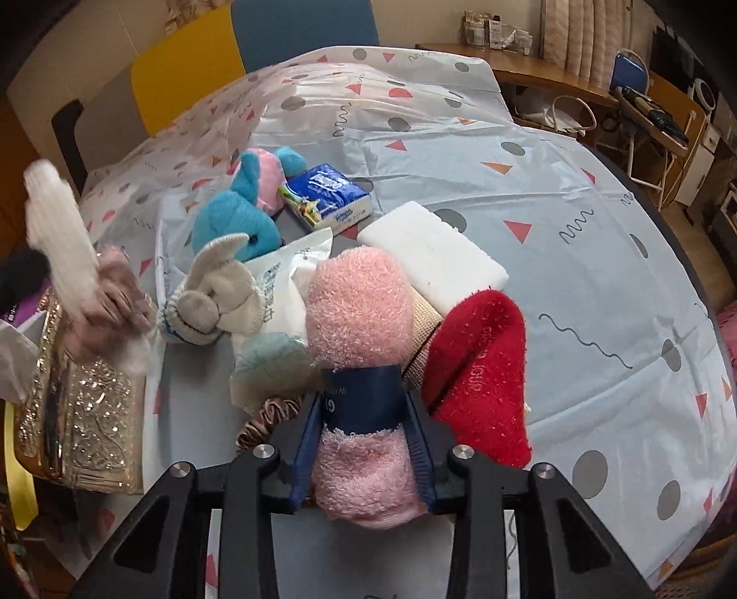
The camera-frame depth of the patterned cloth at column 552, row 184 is 8.8 inches.
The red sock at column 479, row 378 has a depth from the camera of 4.1 inches.
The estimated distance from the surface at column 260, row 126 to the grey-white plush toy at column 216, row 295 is 9.7 inches.
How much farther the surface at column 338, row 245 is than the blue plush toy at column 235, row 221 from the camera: 1.7 inches.
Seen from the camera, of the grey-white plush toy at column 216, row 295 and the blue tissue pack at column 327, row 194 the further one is the blue tissue pack.
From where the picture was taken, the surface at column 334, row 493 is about 3.5 inches away.
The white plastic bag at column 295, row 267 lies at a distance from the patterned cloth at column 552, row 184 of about 10.7 inches.
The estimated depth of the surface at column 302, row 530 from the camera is 5.0 inches.
